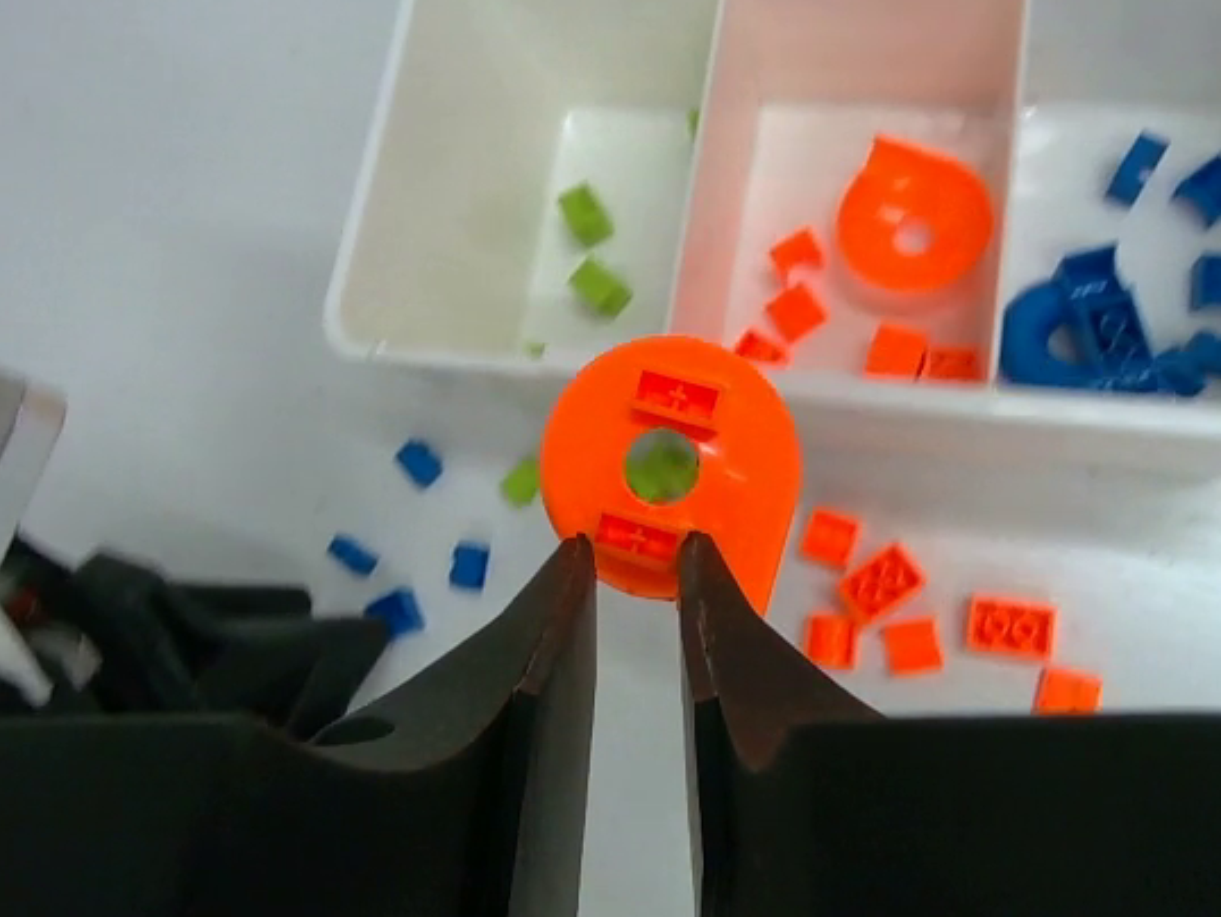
If the picture were mirrored top-to-bottom, would the small orange lego at (831, 534) then sit nearer the bottom edge than the small lime green lego at (584, 212)?
No.
Along a one-metre shelf, which could you line up fewer of, end to end: the blue lego at (1219, 184) or the round orange lego at (691, 387)?
The round orange lego.
Sorting items by how far they are from the camera, closest first, does the small orange lego at (831, 534) come after the round orange lego at (691, 387)?
Yes.
Would a computed width ratio of the blue lego at (1219, 184) over the round orange lego at (691, 387) above one be a mistake?
Yes.
Which half of the photo could be discarded by mistake without losing the small orange lego at (831, 534), left or right?
Left.
From the camera's angle, does the round orange lego at (691, 387) head right if it's pushed away from the blue lego at (1219, 184)?
No.
